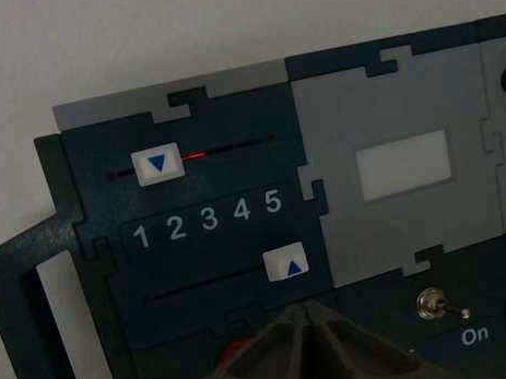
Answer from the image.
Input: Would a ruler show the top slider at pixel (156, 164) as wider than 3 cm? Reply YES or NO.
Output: NO
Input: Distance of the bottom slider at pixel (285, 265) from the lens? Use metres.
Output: Roughly 0.208 m
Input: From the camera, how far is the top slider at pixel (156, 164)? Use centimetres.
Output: Roughly 18.6 cm
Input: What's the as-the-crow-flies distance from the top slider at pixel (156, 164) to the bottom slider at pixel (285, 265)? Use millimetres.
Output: Roughly 69 mm
